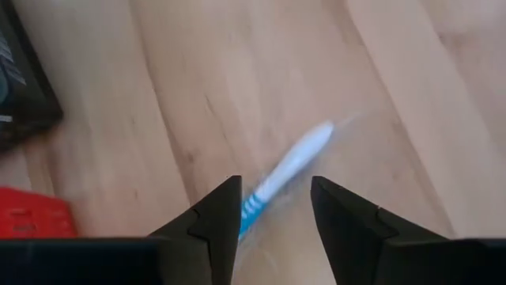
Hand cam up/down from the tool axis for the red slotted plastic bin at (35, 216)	down
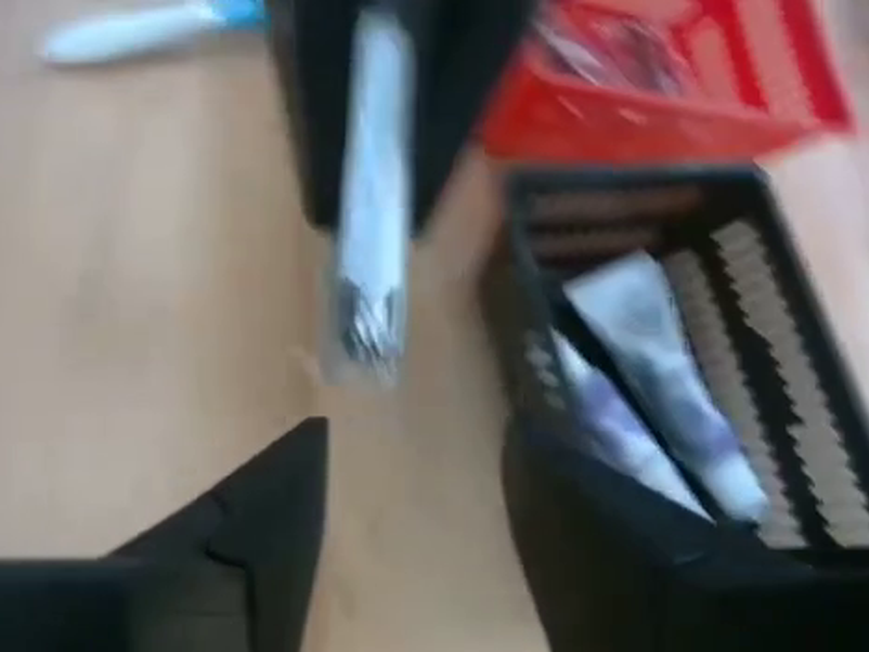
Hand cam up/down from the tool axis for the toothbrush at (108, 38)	up
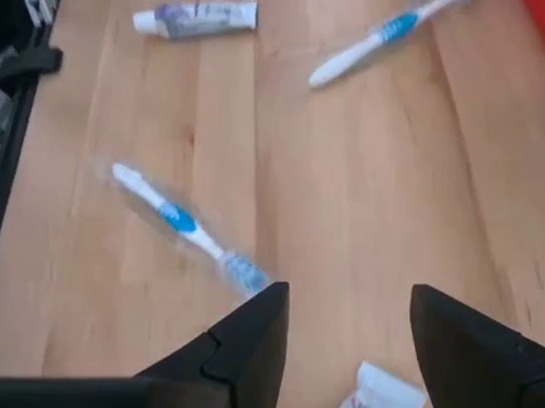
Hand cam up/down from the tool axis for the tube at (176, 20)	up
